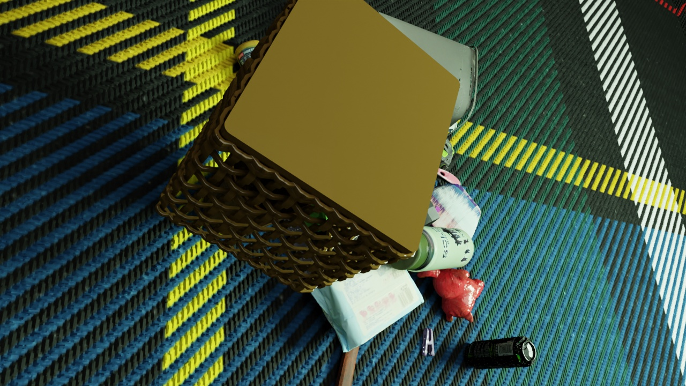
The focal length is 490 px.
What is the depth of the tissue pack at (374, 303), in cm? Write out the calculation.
Edges: (328, 320), (410, 275)
Physical span across the line of sight ≈ 15.4 cm
Span in the image = √((410 − 328)² + (320 − 275)²) = 94 px
Depth = focal length × physical span / span in the image = 490 × 15.4 / 94 = 80.3 cm
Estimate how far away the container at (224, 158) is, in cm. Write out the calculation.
Edges: (202, 163), (318, 215)
Physical span across the line of sight ≈ 18.9 cm
Span in the image = √((318 − 202)² + (215 − 163)²) = 127 px
Depth = focal length × physical span / span in the image = 490 × 18.9 / 127 = 72.9 cm
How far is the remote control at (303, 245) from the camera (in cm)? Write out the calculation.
Edges: (297, 223), (299, 276)
Physical span across the line of sight ≈ 9.0 cm
Span in the image = √((299 − 297)² + (276 − 223)²) = 53 px
Depth = focal length × physical span / span in the image = 490 × 9.0 / 53 = 83.2 cm
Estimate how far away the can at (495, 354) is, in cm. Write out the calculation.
Edges: (464, 354), (535, 350)
Physical span across the line of sight ≈ 13.3 cm
Span in the image = √((535 − 464)² + (354 − 350)²) = 71 px
Depth = focal length × physical span / span in the image = 490 × 13.3 / 71 = 91.8 cm
